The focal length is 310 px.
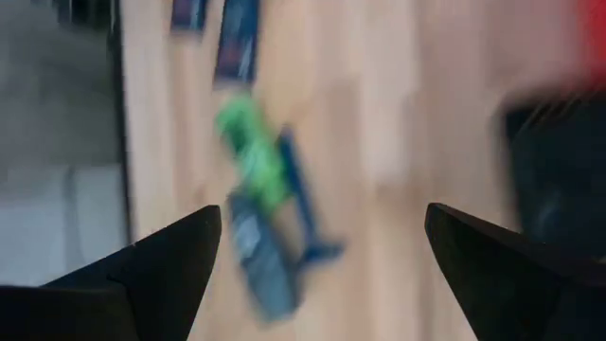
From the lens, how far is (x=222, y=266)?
31.0 centimetres

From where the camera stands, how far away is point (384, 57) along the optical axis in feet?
0.756

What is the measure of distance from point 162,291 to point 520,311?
81mm

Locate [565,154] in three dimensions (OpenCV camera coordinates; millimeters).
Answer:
(159, -9, 183)

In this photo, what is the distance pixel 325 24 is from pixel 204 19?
130 millimetres

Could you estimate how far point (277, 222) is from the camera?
279 millimetres

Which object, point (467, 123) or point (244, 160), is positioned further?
point (244, 160)

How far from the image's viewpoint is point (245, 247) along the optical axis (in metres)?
0.263

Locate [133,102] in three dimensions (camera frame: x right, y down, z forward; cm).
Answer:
(-19.7, -7.8, 35.9)

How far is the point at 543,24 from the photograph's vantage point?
188 mm

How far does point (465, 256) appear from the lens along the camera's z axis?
3.38 inches

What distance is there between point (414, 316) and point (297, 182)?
138 millimetres

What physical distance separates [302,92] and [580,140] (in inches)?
7.47

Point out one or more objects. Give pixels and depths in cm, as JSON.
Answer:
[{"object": "green bottle", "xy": [251, 156], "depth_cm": 26.0}]

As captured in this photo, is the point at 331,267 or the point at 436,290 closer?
the point at 436,290

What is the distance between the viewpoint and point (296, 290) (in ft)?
0.852

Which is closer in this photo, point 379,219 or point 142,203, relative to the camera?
point 379,219

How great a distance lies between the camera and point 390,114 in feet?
0.758
